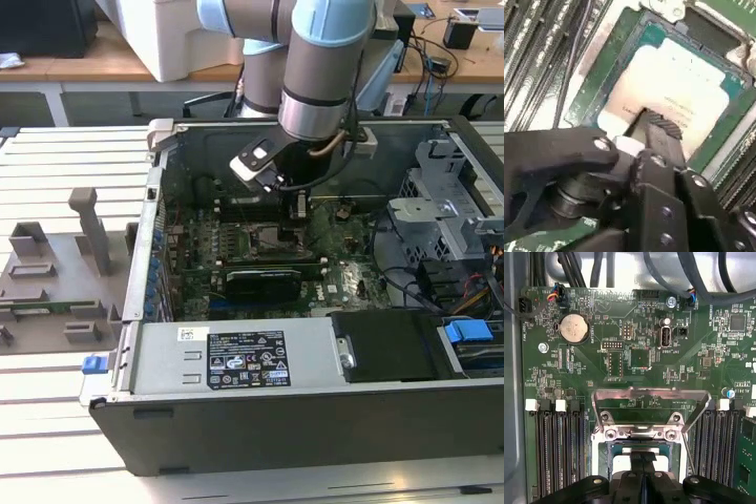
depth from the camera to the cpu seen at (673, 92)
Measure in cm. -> 15.2 cm
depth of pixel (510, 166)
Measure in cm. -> 8.7 cm
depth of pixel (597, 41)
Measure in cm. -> 15.0 cm
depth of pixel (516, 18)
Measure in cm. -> 14.6 cm
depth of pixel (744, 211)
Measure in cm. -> 12.4 cm
